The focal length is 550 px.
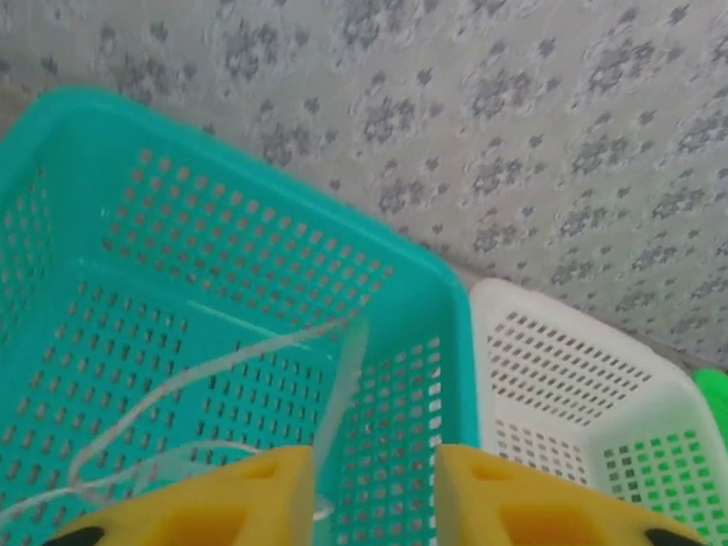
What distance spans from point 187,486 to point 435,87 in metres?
0.379

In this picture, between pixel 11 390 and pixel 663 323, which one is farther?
pixel 663 323

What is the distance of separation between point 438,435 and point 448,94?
250mm

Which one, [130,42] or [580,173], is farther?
[580,173]

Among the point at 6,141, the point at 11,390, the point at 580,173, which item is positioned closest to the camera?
the point at 6,141

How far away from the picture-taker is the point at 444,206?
0.509 m

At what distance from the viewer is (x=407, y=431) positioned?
0.318 m

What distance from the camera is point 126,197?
30.5 centimetres

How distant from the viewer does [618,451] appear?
480 millimetres

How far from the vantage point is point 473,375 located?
0.317 meters

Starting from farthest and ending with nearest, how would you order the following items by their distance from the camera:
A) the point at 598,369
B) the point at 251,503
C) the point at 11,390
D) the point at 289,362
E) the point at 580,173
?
1. the point at 580,173
2. the point at 598,369
3. the point at 289,362
4. the point at 11,390
5. the point at 251,503

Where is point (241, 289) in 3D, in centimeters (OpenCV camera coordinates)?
(-7.9, 1.0, 35.4)

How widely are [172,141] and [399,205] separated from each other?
257 mm

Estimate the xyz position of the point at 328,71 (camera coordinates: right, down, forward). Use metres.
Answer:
(-0.025, -0.145, 0.391)

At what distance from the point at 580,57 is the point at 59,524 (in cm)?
42.6

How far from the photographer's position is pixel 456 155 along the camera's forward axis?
0.460 m

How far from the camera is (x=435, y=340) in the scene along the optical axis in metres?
0.341

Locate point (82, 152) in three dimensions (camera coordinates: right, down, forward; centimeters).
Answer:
(-14.1, -6.1, 27.3)

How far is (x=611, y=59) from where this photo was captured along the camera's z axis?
15.36 inches

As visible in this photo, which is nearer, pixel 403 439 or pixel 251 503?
pixel 251 503

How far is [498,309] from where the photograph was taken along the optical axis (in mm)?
387

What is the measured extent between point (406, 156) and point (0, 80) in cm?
30.2

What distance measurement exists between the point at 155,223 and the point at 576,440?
40.2cm
